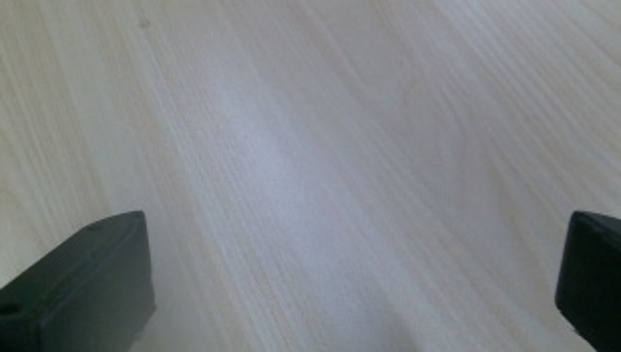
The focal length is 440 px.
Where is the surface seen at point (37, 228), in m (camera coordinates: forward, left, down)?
(0.166, 0.105, 0.020)

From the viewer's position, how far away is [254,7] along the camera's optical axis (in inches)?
8.84

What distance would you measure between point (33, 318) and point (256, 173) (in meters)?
0.126

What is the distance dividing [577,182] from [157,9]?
212mm

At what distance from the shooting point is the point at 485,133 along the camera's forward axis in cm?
19.7

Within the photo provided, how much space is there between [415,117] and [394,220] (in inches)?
2.03

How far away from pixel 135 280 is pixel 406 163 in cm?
12.9

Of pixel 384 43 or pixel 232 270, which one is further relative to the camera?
pixel 384 43

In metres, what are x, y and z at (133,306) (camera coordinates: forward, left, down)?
(0.086, 0.035, 0.026)

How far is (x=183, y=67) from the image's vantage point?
0.205 metres

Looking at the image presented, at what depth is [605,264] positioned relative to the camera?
81 millimetres

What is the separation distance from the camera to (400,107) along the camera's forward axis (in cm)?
20.1

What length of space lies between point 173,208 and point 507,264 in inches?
5.26

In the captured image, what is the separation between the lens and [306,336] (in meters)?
0.153

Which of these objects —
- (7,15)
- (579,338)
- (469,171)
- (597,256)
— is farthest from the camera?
(7,15)

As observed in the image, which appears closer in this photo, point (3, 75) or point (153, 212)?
point (153, 212)

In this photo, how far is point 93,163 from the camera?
0.590 ft

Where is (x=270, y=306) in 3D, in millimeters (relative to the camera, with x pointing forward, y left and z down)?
(158, 15, 48)

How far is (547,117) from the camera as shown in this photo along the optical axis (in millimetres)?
203

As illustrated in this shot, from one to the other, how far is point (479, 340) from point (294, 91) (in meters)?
0.129

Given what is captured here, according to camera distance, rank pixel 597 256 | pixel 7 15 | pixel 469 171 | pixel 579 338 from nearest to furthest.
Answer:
1. pixel 597 256
2. pixel 579 338
3. pixel 469 171
4. pixel 7 15

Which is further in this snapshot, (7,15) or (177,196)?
(7,15)

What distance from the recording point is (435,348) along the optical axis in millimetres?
154
